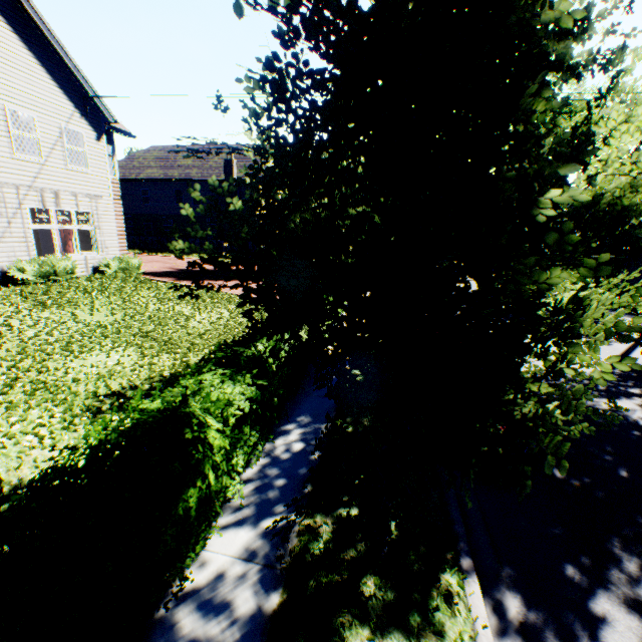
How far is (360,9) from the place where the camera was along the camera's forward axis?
1997mm

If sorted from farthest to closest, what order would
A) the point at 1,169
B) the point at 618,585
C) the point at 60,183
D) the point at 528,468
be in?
the point at 60,183
the point at 1,169
the point at 618,585
the point at 528,468

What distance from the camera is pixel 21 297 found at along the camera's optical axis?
10.1 m

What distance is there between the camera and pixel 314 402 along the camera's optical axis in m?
7.21

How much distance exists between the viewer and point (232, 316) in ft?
41.6

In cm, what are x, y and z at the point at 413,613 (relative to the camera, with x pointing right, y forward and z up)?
(94, 325, -296)

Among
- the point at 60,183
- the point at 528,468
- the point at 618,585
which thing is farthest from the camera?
the point at 60,183

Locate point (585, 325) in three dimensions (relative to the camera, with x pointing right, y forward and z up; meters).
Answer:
(1.08, 1.32, -0.02)

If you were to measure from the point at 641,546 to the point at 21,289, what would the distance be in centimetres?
1604

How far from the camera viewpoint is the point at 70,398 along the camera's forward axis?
20.3 ft

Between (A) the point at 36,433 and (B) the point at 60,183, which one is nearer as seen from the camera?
(A) the point at 36,433

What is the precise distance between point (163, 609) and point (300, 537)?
156 centimetres

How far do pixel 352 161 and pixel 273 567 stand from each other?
4.26 m

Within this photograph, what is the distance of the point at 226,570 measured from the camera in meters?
3.60

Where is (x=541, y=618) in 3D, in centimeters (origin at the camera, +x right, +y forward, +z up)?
(230, 336, -311)

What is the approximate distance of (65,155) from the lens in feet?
43.0

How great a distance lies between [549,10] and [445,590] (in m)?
4.81

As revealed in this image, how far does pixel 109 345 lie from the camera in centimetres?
845

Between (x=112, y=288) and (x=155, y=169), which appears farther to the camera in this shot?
(x=155, y=169)

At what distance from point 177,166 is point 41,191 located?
25325 millimetres

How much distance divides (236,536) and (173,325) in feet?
26.0

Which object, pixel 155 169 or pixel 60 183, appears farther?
pixel 155 169

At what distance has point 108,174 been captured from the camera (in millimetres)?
15125
